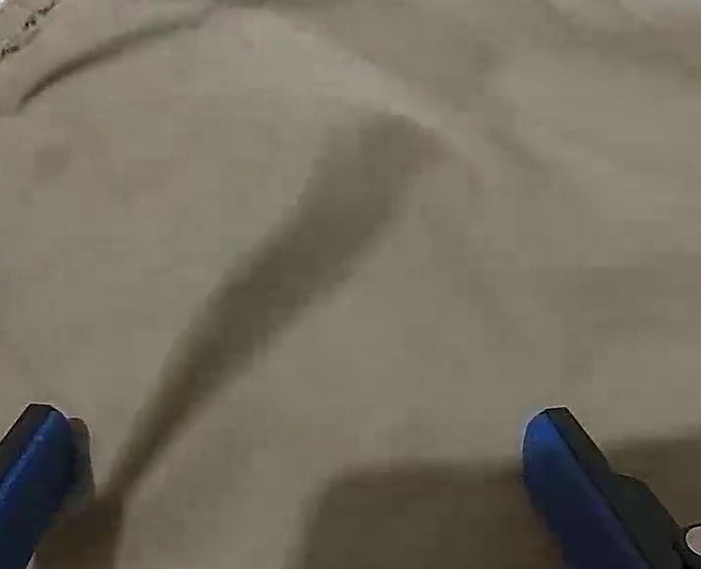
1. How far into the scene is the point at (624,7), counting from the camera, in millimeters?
Around 157 mm
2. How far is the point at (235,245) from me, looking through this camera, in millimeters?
Around 132 mm
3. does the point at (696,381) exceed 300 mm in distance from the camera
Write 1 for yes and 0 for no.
0
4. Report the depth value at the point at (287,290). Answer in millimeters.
Around 128 mm
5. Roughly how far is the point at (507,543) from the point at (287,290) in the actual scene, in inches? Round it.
Around 3 in
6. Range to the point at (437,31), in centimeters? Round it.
Around 16 cm
